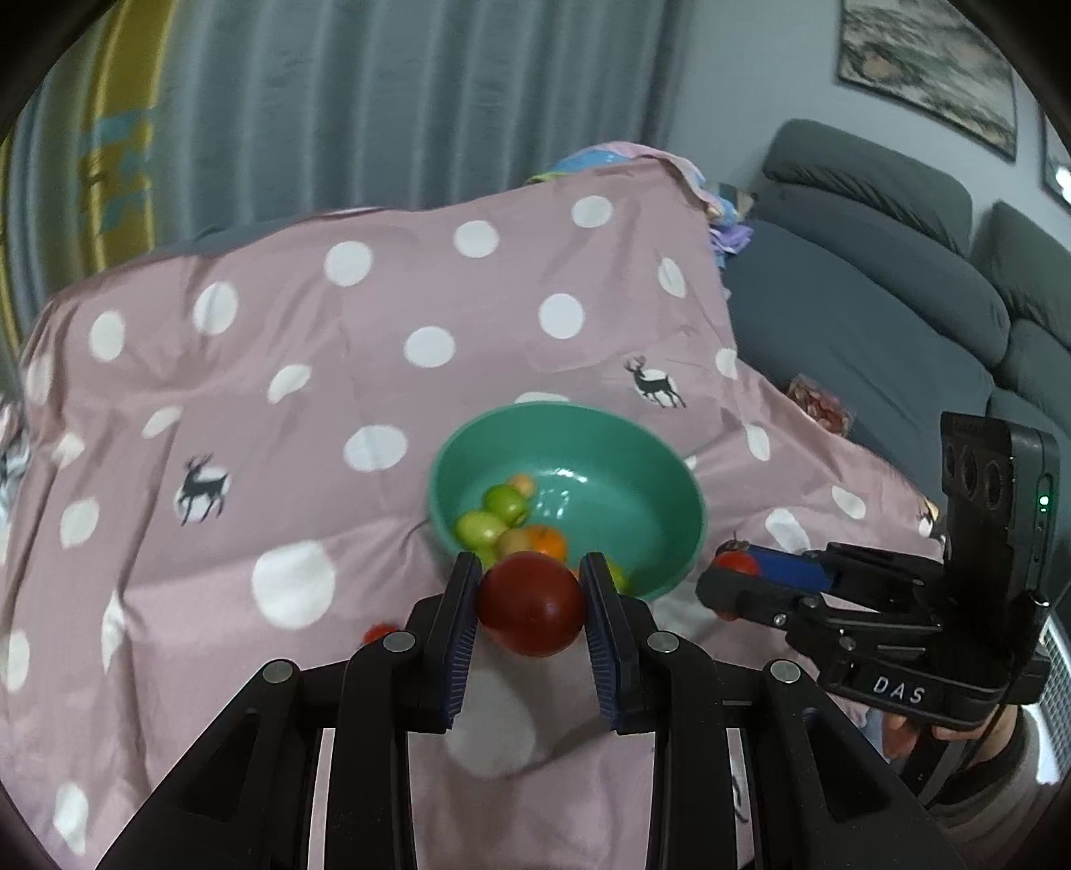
The span of the dark red tomato at pixel (529, 599) from edge to edge is 2.9 centimeters.
The distance between the lens and the dark red tomato at pixel (529, 599) is 10.1 centimeters.
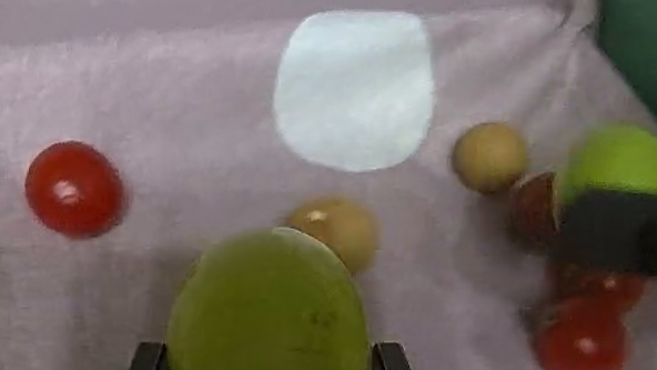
The span of the tomato at pixel (70, 185) from edge to edge is 3.1 centimeters.
The distance between the lens and the tomato at pixel (70, 185) is 19.7 centimeters.
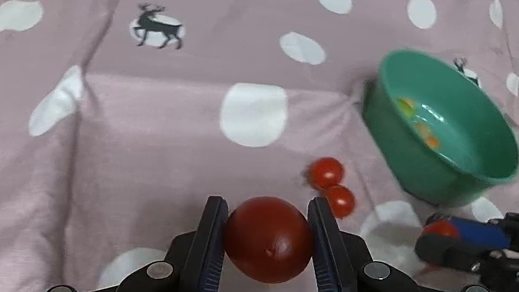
The distance between the lens and the dark red tomato at pixel (267, 235) is 10.1 centimeters.
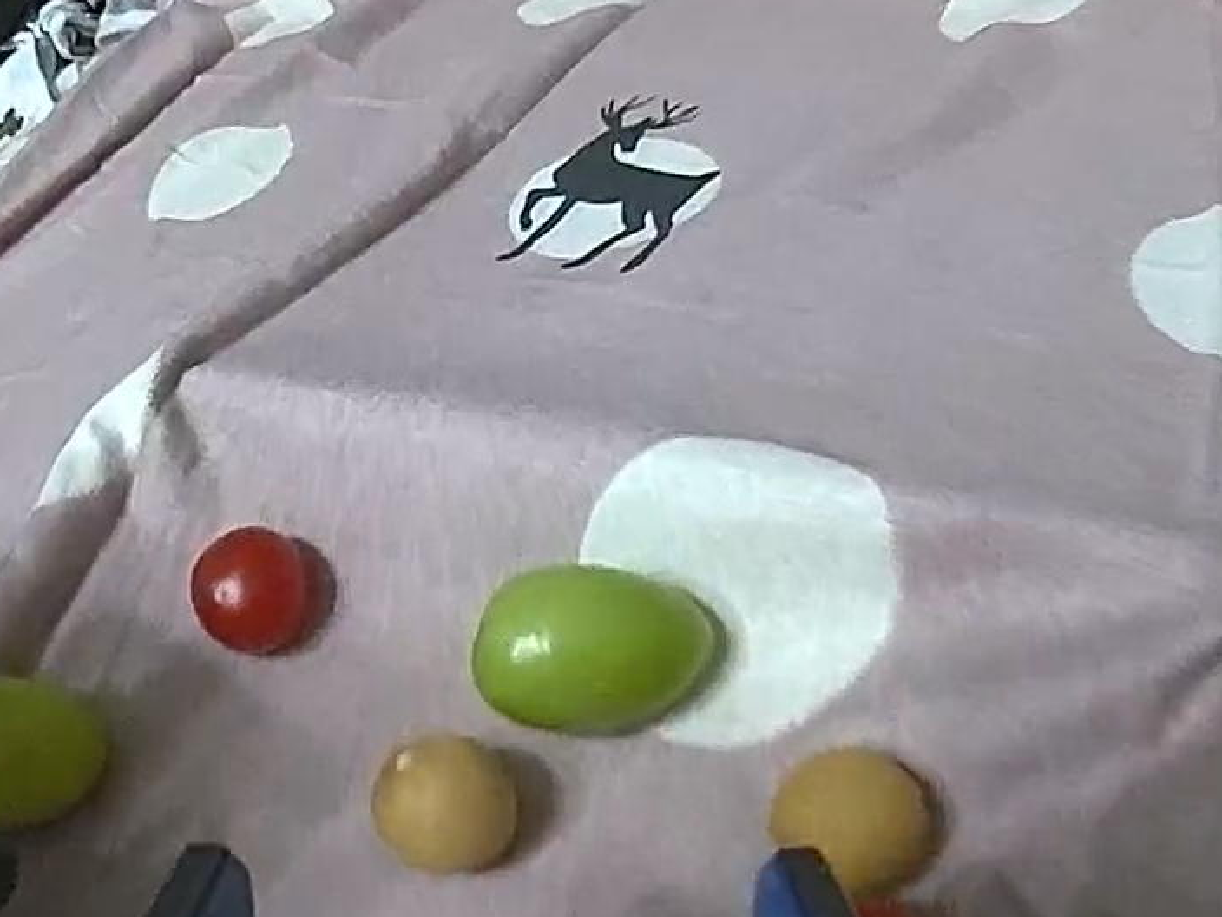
The distance between the lens and the tan round fruit at pixel (445, 794) is 19.4 centimeters.
